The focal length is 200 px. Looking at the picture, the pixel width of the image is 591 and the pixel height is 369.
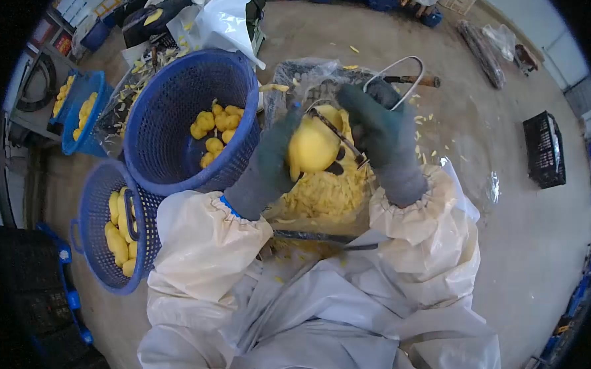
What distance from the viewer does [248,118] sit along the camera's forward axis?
1.456 feet

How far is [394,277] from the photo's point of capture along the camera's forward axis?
29.4cm

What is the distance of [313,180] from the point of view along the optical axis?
26.72 inches

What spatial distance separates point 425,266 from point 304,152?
214 mm

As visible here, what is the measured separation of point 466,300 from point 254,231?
0.314 metres

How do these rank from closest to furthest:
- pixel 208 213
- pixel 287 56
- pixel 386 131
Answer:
pixel 386 131, pixel 208 213, pixel 287 56

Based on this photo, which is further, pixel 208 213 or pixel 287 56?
pixel 287 56

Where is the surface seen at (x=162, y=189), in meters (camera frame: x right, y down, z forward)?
(-0.328, 0.012, 0.424)

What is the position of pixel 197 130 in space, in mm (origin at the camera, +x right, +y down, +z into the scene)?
(-407, -222, 753)

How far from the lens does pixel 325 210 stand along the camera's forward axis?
67.1 centimetres

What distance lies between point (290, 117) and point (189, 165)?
73.6 centimetres

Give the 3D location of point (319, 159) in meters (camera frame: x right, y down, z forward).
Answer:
(0.029, -0.030, 0.241)

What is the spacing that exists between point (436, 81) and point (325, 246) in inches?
21.41

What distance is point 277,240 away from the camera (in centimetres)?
71.7

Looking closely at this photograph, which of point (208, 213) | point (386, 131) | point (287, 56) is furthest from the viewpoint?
point (287, 56)

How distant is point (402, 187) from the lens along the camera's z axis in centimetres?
20.4

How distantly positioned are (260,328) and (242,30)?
0.656 meters

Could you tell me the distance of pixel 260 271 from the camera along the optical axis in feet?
1.218

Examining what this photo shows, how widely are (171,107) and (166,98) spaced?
0.177ft

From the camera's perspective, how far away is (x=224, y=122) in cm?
72.4

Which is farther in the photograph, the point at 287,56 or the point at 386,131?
the point at 287,56

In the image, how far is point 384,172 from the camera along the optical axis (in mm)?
214
